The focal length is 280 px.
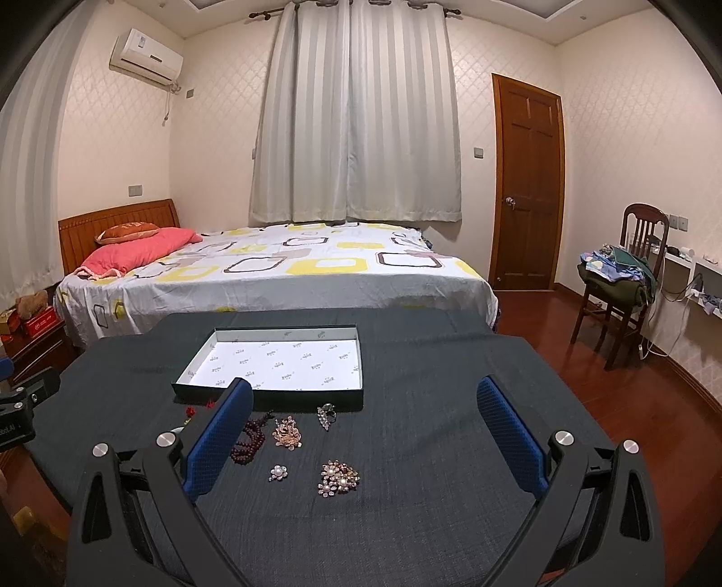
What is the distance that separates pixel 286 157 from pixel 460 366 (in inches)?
79.62

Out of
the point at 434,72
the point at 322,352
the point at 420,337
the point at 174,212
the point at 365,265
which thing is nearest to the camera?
the point at 322,352

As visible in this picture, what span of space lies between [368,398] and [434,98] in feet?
7.344

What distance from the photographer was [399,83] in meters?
1.639

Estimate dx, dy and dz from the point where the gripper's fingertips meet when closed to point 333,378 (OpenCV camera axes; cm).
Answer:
(-5.6, 9.2, 33.2)

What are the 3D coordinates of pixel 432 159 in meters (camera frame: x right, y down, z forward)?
(0.522, -1.106, 1.887)

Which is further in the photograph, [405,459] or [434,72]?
[434,72]

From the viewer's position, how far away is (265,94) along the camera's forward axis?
5.522ft

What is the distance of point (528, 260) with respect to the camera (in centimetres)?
226.7

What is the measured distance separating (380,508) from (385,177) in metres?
2.048

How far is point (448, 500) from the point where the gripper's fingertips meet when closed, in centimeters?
23.4

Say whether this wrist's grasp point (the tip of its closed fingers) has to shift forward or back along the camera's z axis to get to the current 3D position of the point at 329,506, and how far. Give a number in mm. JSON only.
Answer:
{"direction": "forward", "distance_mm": 112}

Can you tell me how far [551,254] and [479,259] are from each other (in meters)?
0.836

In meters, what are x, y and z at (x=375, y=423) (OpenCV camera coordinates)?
(0.015, 0.170, 0.367)

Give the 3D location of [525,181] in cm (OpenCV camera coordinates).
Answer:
(141.5, -108.0, 198.4)

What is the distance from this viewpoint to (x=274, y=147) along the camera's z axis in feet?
5.990

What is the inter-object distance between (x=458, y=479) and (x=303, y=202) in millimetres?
2056

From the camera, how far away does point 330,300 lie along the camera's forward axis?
0.794 m

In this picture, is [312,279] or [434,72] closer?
[312,279]

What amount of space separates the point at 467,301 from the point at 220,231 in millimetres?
2085

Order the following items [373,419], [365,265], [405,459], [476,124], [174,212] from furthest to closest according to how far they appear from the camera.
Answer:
[174,212]
[476,124]
[365,265]
[373,419]
[405,459]

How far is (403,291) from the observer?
0.794 m

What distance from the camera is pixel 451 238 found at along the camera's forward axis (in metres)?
2.181

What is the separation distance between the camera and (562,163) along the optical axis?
1.907 metres

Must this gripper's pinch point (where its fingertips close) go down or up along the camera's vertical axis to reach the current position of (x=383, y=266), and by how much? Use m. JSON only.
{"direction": "up", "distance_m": 0.154}

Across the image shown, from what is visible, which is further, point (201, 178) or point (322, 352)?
point (201, 178)

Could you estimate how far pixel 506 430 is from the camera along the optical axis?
0.264ft
